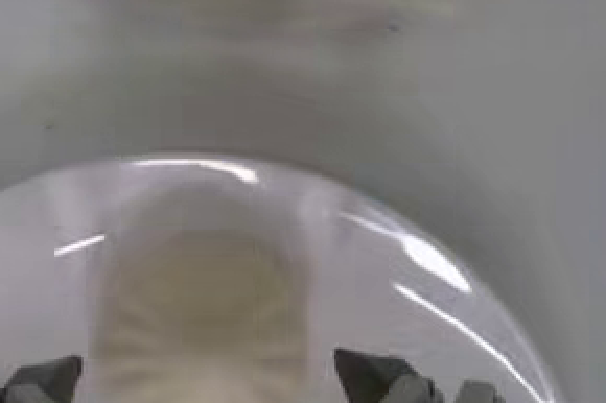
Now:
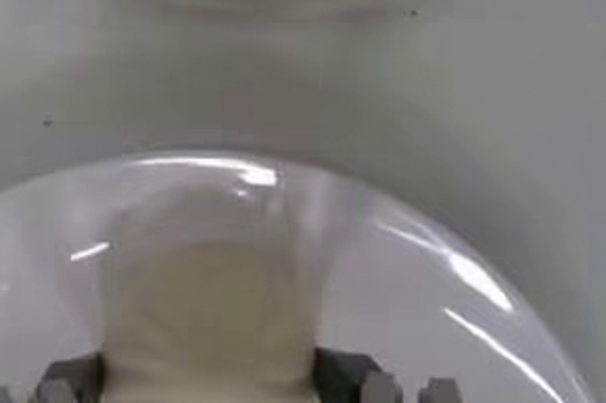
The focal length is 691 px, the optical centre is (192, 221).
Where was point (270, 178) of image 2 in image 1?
[261, 180]
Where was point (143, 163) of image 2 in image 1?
[140, 164]
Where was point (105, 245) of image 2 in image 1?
[102, 237]
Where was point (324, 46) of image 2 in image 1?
[311, 59]
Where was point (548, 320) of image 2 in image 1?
[522, 317]
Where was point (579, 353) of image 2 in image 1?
[551, 349]
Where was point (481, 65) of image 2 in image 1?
[458, 78]
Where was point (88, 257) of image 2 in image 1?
[89, 254]
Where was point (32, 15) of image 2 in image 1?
[36, 26]
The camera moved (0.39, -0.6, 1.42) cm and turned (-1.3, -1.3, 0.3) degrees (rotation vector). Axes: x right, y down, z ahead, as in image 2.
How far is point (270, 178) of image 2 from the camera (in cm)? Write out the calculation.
Match in image 1: (261, 180)
Lens distortion: small
With the camera's turn undone = (261, 180) rotated by (1.3, 1.3, -0.3) degrees = (277, 164)
Disparity in y = 164 - 178 = -14 px
Pixels from centre = 164 - 221 = -57 px
Depth = (focal length * move down - pixels from centre * move ahead) / disparity = (691 * (-0.6) - (-57) * 1.42) / (-14) = (-414.6 - (-80.94)) / (-14) = -333.66 / (-14) = 23.8 cm
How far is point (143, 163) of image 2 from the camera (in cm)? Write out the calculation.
Match in image 1: (140, 164)
Lens distortion: small
With the camera's turn undone = (140, 164) rotated by (1.3, 1.3, -0.3) degrees = (155, 149)
Disparity in y = 149 - 163 = -14 px
Pixels from centre = 149 - 221 = -72 px
Depth = (focal length * move down - pixels from centre * move ahead) / disparity = (691 * (-0.6) - (-72) * 1.42) / (-14) = (-414.6 - (-102.24)) / (-14) = -312.36 / (-14) = 22.3 cm
